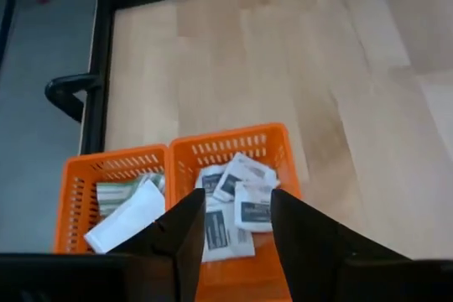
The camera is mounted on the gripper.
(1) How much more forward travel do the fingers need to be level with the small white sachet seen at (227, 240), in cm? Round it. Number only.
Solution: 13
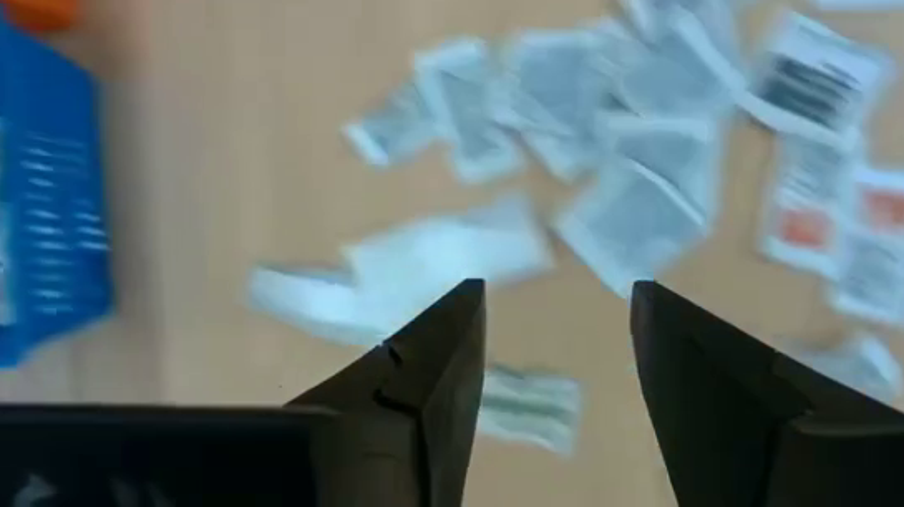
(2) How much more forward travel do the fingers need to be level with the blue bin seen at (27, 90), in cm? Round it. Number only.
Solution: 14
